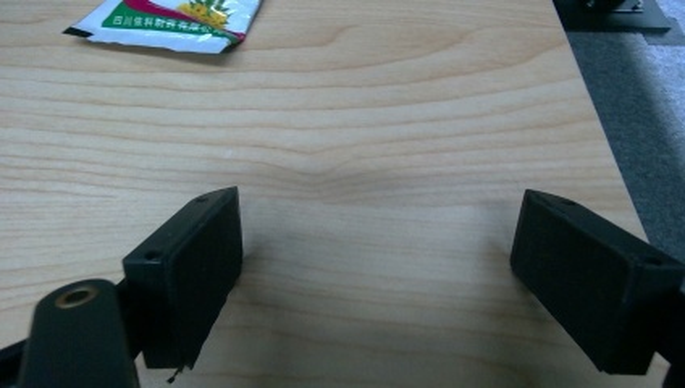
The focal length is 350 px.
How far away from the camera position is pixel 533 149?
12.4cm

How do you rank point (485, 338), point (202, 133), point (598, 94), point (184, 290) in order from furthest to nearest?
point (598, 94)
point (202, 133)
point (485, 338)
point (184, 290)

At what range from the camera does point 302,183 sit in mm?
117

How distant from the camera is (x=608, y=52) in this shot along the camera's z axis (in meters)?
1.027

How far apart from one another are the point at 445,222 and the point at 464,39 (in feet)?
0.281

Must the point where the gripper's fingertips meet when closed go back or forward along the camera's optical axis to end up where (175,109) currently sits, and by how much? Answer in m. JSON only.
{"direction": "forward", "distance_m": 0.018}

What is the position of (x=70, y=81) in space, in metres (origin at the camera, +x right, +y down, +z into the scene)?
(-0.107, -0.044, 0.137)

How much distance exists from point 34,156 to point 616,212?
197mm

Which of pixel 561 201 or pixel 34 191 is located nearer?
pixel 561 201

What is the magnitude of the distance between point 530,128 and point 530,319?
68mm

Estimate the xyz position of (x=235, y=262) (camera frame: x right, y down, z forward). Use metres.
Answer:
(-0.030, 0.019, 0.098)

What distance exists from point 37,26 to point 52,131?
0.063 m

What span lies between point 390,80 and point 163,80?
0.291 feet

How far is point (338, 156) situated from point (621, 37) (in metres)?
1.341

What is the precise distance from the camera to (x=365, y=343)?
95 mm

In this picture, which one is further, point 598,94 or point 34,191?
point 598,94

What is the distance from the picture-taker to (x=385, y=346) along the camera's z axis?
3.74 inches

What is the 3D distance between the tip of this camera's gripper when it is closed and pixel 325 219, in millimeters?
14

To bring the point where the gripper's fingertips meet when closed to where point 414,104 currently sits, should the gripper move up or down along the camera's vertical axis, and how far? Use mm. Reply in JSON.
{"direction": "up", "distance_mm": 40}

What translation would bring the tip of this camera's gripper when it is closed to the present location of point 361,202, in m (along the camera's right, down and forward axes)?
(-0.003, -0.004, 0.001)

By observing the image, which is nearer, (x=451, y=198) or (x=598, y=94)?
(x=451, y=198)

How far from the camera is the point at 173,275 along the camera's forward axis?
61mm

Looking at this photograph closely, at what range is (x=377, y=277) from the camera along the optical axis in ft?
0.339

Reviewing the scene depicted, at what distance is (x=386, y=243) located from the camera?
0.108 meters

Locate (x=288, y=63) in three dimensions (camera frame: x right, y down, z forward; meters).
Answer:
(-0.022, -0.052, 0.141)

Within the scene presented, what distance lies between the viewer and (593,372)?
3.62 inches

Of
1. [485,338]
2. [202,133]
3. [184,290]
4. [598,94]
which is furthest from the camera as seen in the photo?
[598,94]
